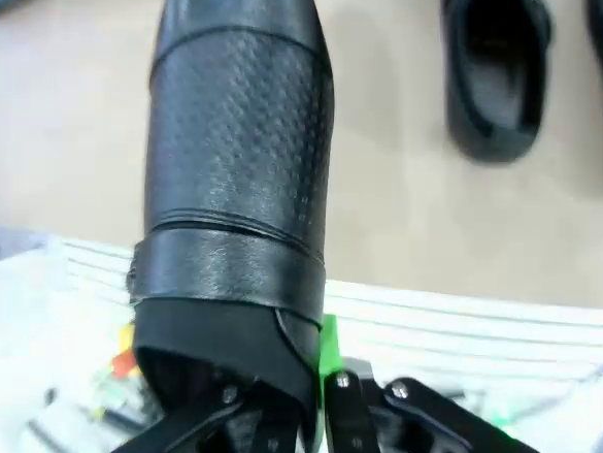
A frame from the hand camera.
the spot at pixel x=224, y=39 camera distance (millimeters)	112
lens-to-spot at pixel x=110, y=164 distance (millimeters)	384
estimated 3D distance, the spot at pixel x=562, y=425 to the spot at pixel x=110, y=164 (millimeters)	722
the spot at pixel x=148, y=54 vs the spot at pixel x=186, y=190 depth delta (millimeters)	236
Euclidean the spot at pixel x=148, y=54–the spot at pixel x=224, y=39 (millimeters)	292
